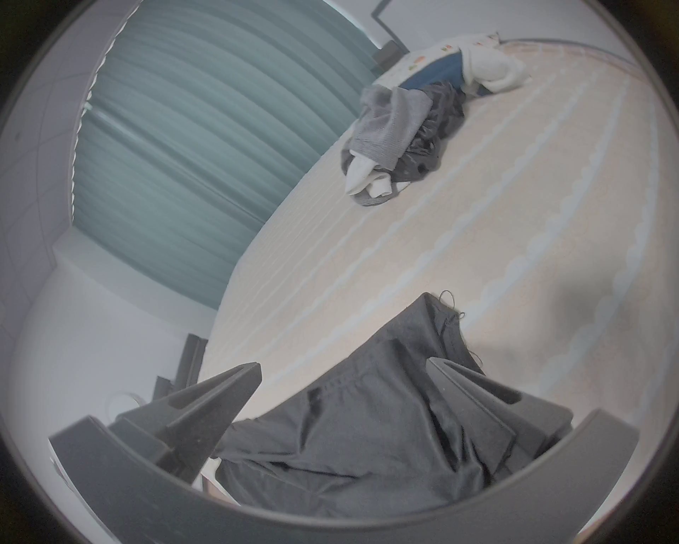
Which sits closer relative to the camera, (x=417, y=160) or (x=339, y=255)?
(x=417, y=160)

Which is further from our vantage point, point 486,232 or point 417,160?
point 417,160

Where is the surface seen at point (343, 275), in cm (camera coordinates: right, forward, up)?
(0.8, 28.2, -0.4)

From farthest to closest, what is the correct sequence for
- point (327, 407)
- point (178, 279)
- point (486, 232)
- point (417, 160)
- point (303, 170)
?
point (178, 279) → point (303, 170) → point (417, 160) → point (327, 407) → point (486, 232)

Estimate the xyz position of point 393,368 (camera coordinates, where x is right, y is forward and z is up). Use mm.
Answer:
(51, 156, -89)

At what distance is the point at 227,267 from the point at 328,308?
2.016 metres

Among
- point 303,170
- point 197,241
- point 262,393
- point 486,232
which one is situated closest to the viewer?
point 486,232

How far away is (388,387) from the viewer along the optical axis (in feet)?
0.490

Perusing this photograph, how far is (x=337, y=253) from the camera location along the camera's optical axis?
0.323 metres

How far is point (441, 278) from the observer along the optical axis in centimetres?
16.6

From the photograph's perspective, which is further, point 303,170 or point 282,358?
point 303,170

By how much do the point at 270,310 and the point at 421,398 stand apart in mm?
398

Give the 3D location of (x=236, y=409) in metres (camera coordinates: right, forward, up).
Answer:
(-0.047, 0.064, -0.062)

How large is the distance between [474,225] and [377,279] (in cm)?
12.8

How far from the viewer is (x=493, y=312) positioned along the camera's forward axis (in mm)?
117

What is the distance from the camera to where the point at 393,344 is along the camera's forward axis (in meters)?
0.165

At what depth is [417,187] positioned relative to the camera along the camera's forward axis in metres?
0.251

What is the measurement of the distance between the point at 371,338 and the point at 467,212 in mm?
175

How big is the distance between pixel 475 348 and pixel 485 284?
0.179ft

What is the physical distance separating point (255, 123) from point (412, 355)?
1.643 meters

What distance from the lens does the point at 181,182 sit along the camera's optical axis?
46.51 inches

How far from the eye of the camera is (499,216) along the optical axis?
14.1cm

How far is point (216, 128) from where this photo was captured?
3.279 ft
